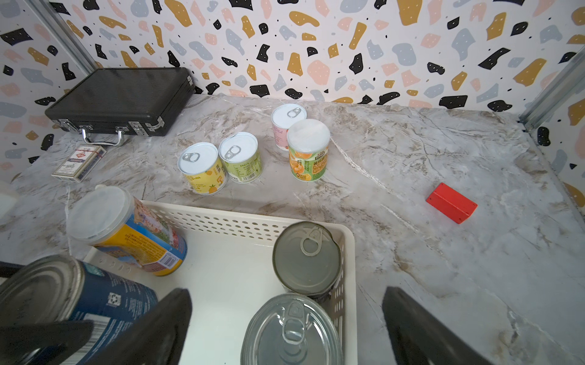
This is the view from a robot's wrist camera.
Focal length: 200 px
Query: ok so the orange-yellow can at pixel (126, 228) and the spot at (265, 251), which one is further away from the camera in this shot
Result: the spot at (265, 251)
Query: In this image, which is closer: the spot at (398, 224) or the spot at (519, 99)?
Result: the spot at (398, 224)
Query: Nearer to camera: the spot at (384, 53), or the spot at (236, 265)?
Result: the spot at (236, 265)
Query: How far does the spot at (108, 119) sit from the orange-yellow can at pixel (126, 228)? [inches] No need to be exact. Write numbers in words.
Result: sixteen inches
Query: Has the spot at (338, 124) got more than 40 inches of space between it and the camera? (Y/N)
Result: N
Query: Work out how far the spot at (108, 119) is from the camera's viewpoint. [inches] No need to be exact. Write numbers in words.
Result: nineteen inches
